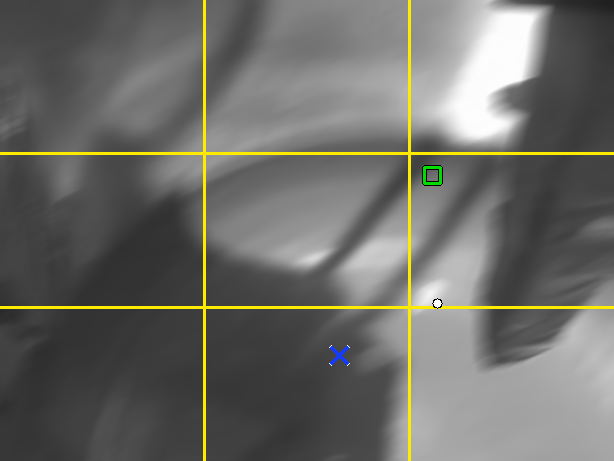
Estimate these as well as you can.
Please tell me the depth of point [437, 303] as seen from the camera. 0.198 metres
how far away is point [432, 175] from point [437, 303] 0.037 metres
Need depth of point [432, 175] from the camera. 0.200 metres
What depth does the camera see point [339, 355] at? 0.191 metres
